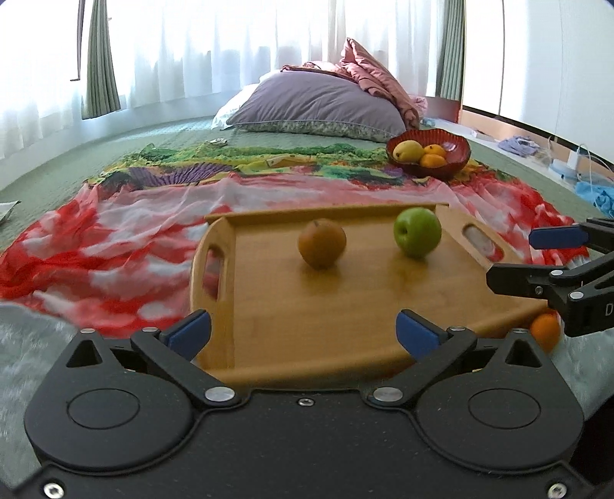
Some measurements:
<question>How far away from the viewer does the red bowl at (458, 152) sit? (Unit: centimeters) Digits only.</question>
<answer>61.9</answer>
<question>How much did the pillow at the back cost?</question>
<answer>The photo doesn't show what the pillow cost, so I can't tell.</answer>
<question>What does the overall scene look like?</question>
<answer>A black gripper reaches over a bed-like surface with a colorful red, green and yellow cloth on it. A tan tray holding two round fruit-like items sits in front, with a bowl of fruit farther back. Behind them are a pillow, some pink fabric and bright windows with pale curtains.</answer>
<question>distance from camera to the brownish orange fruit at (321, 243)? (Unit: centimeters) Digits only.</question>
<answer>29.2</answer>
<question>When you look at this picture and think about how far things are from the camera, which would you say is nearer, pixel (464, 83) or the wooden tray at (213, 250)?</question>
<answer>wooden tray at (213, 250)</answer>
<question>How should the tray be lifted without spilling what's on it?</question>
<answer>Hold it by the cut-out handles at both ends and keep it level so the round items don't roll off.</answer>
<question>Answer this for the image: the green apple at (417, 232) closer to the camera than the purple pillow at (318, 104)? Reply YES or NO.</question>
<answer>YES</answer>
